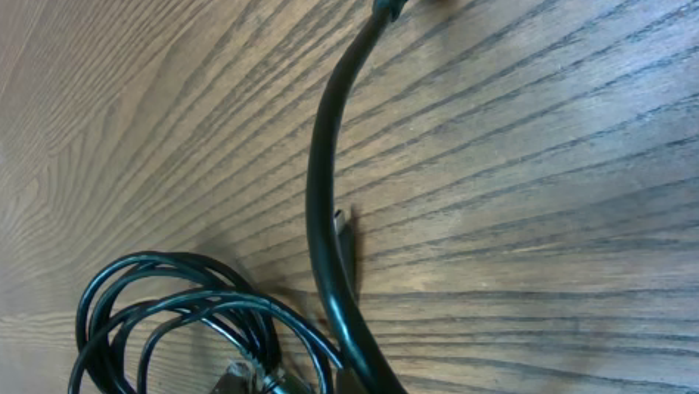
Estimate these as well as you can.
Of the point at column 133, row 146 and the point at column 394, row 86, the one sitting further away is the point at column 133, row 146.
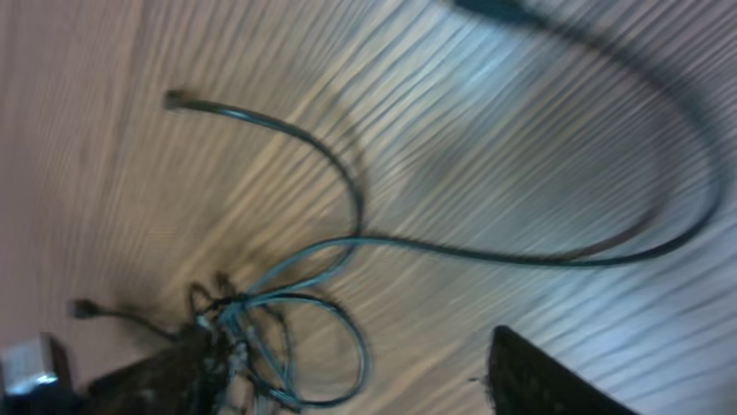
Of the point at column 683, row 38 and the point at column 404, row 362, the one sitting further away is the point at column 404, row 362.
